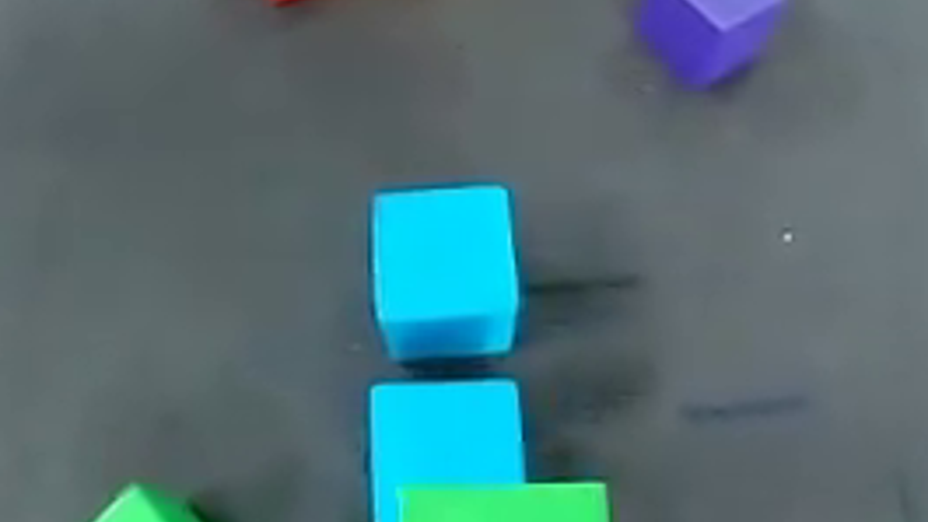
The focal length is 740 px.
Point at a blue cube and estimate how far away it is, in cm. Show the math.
Position in the image: (442, 239)
Edges: (376, 276), (516, 269)
Apparent size = sqrt((516 - 376)^2 + (276 - 269)^2) = 140 px
Real size ≈ 3.0 cm
Depth = focal length * real size / apparent size = 740 * 3.0 / 140 = 15.9 cm
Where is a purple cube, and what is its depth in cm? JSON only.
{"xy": [712, 5], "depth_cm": 19.1}
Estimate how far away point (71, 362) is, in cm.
17.0
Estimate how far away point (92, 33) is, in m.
0.210
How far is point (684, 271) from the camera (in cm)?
19.3
